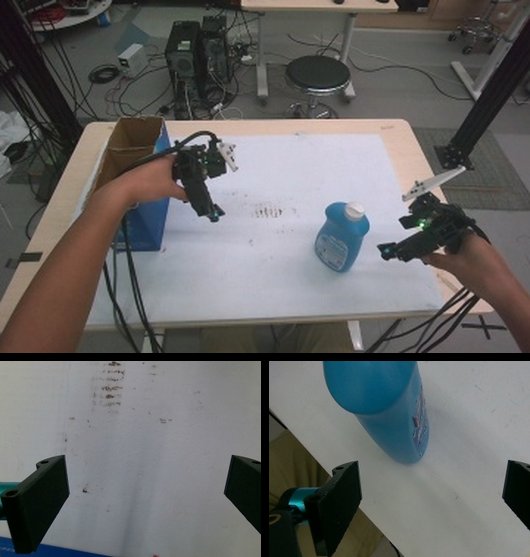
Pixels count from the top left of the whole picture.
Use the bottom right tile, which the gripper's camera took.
Can you estimate how far the blue bottle at (391, 406) is from pixel (517, 527)?
A: 38.9 centimeters
B: 12.2 centimeters
C: 21.7 centimeters
D: 69.5 centimeters
=> C: 21.7 centimeters
Can you estimate how far pixel (344, 430) is from pixel (362, 396)?
A: 11.6 centimeters
B: 19.2 centimeters
=> B: 19.2 centimeters
Can you estimate how far pixel (415, 497) is from pixel (339, 493)?
A: 16.7 centimeters
B: 10.2 centimeters
=> A: 16.7 centimeters
Can you estimate how far pixel (528, 384) is from pixel (330, 389)?
A: 12.5 centimeters
B: 57.8 centimeters
C: 26.8 centimeters
=> C: 26.8 centimeters
How far from the camera would you say the blue bottle at (391, 406) is?
A: 9.6 centimeters
B: 5.2 centimeters
=> A: 9.6 centimeters
Which one is closer up, pixel (517, 527) or pixel (330, 389)?
A: pixel (517, 527)
B: pixel (330, 389)
=> B: pixel (330, 389)
How far into the scene is pixel (344, 430), counting from the camera?
A: 128.6 centimeters
B: 59.2 centimeters
C: 27.3 centimeters
=> C: 27.3 centimeters
Is pixel (528, 384) or pixel (339, 493) the nearer one?
A: pixel (528, 384)
B: pixel (339, 493)
=> B: pixel (339, 493)
